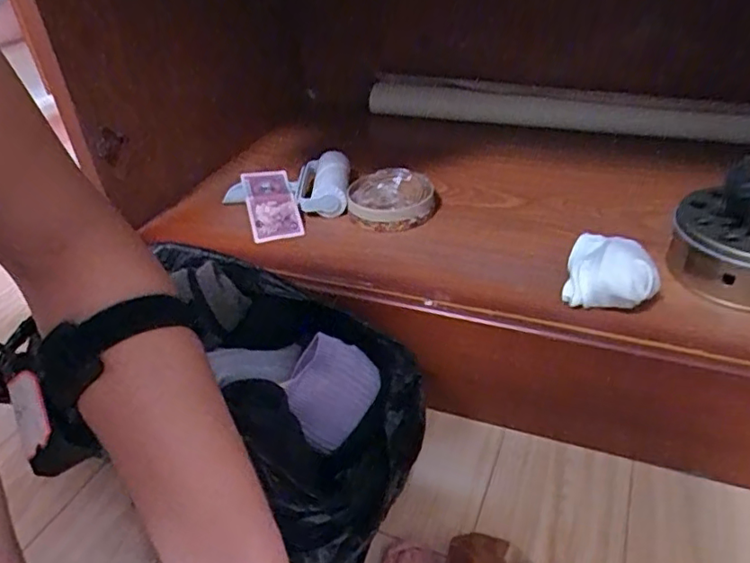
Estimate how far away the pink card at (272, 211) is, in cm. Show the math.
Opposite edges: (265, 171), (280, 240)
Real span ≈ 8.6 cm
Apparent span = √((280 − 265)² + (240 − 171)²) = 71 px
Focal length ≈ 590 px
Distance from the camera = focal length × real span ÷ apparent span = 590 × 8.6 ÷ 71 = 71.5 cm
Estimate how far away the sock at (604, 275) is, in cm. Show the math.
Opposite edges: (562, 286), (660, 286)
Real span ≈ 9.2 cm
Apparent span = 660 − 562 = 98 px
Distance from the camera = focal length × real span ÷ apparent span = 590 × 9.2 ÷ 98 = 55.4 cm
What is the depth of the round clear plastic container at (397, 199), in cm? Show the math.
Opposite edges: (347, 199), (437, 199)
Real span ≈ 10.9 cm
Apparent span = 437 − 347 = 90 px
Distance from the camera = focal length × real span ÷ apparent span = 590 × 10.9 ÷ 90 = 71.5 cm
